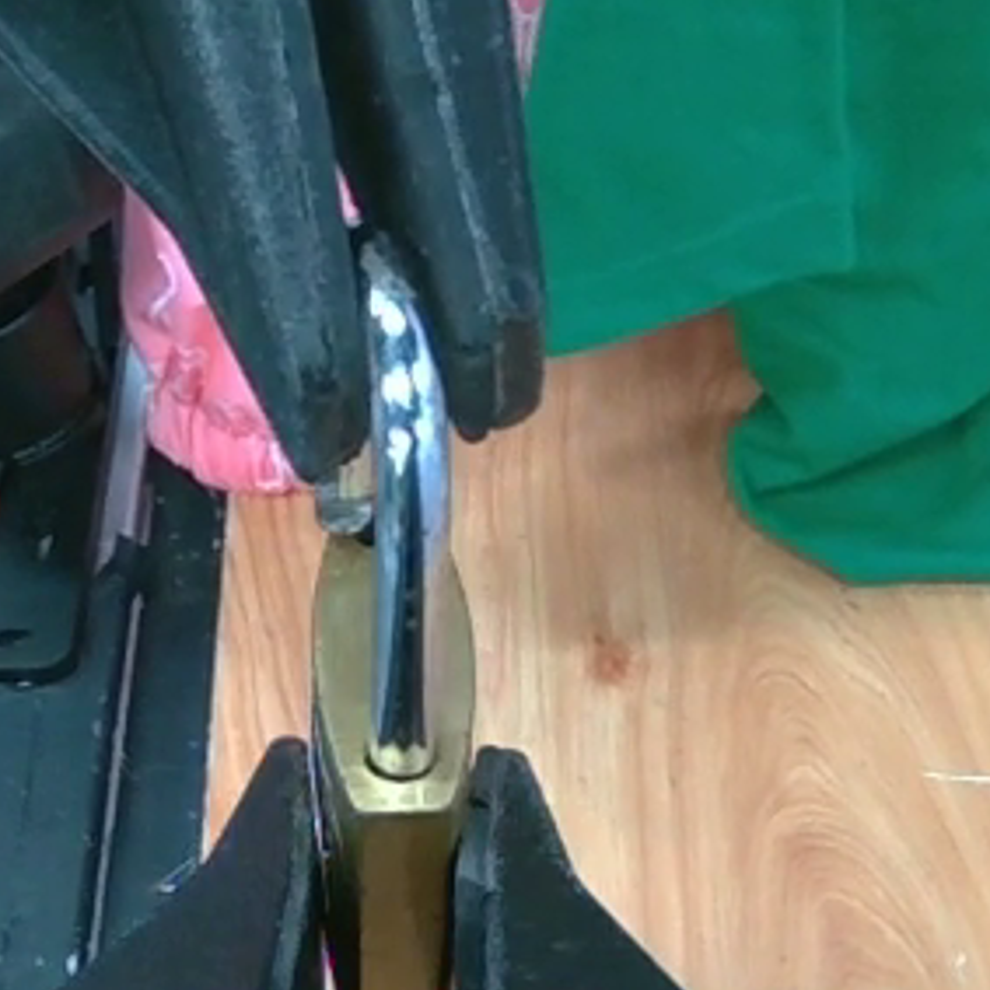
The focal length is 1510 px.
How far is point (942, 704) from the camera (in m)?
0.43
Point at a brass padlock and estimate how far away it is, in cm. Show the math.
Position in the image: (393, 603)
Edges: (313, 650), (474, 650)
Apparent size = 474 - 313 = 161 px
True size ~ 1.1 cm
Depth = focal length * true size / apparent size = 1510 * 1.1 / 161 = 10.3 cm
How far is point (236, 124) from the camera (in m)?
0.09
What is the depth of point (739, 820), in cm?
41.2
